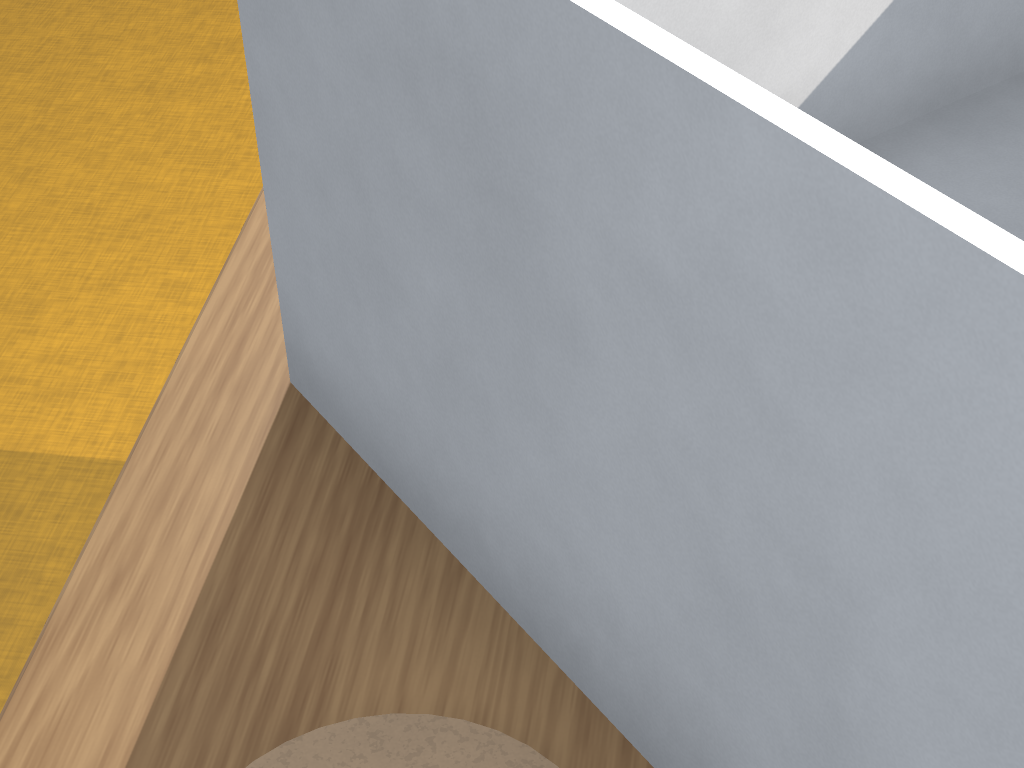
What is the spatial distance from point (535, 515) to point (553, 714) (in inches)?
1.87

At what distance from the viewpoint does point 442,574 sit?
15.55 inches

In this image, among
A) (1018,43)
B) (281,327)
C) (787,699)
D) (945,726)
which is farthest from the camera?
(1018,43)

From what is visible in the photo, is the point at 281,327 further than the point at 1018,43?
No

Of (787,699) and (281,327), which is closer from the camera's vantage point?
(787,699)

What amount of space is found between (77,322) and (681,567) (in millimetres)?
1812

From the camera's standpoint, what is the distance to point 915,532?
23.9 centimetres

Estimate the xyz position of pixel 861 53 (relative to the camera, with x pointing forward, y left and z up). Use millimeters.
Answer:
(518, -114, 108)

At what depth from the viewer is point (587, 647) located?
0.354 meters

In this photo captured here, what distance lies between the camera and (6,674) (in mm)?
1574

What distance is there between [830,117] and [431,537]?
0.710 feet

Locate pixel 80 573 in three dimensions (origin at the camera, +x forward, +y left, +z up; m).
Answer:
(0.397, 0.108, -0.047)

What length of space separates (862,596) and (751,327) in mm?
47

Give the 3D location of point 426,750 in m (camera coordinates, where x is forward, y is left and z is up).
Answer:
(0.349, 0.019, -0.080)

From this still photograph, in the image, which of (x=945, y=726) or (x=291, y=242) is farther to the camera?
(x=291, y=242)

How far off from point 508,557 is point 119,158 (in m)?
2.062

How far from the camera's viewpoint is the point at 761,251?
0.244m

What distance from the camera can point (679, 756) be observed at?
336 mm

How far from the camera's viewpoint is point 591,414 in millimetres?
310

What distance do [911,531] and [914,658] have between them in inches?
0.97

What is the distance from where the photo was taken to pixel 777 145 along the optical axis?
0.231 meters

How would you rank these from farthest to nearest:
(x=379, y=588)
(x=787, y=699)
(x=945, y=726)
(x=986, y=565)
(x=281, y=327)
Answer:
(x=281, y=327) > (x=379, y=588) > (x=787, y=699) > (x=945, y=726) > (x=986, y=565)

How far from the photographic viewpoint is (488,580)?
0.387 metres
